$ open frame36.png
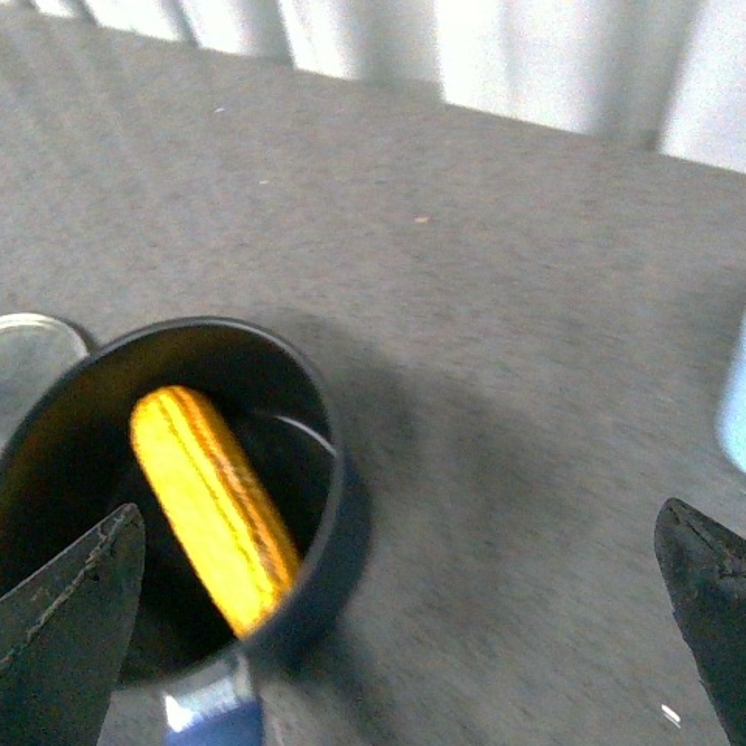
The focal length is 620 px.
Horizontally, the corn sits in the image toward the left.
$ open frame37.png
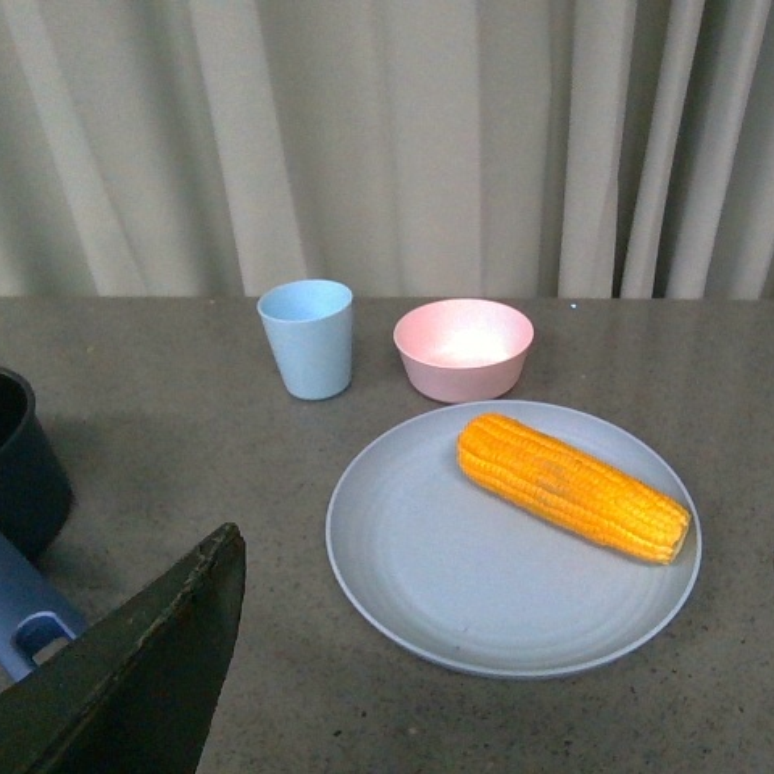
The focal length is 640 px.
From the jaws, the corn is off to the right as seen in the photo.
